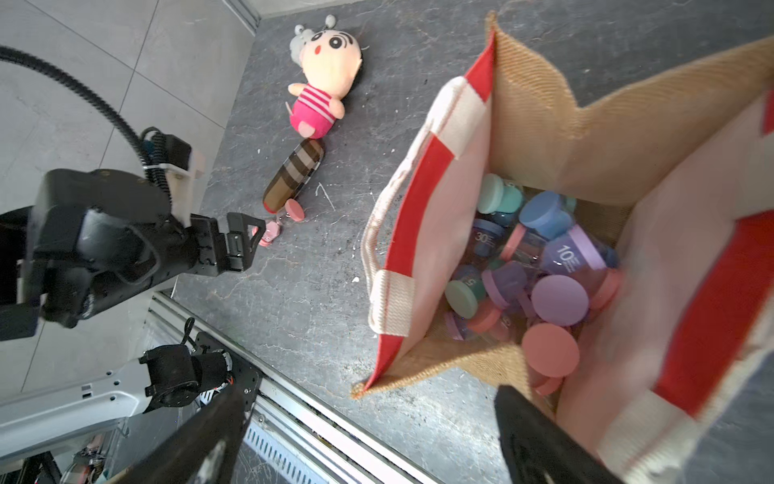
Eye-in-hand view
Q: Would you say the canvas bag at 667,148 is left or right of the gripper? Tell me briefly.
A: Should be right.
Q: Does the hand have to go higher or lower in its camera image to point at the canvas bag at 667,148? Tell me briefly.
A: The answer is up.
Q: With 6 cm more along my pointing direction, would I still be short of the canvas bag at 667,148? Yes or no?
A: yes
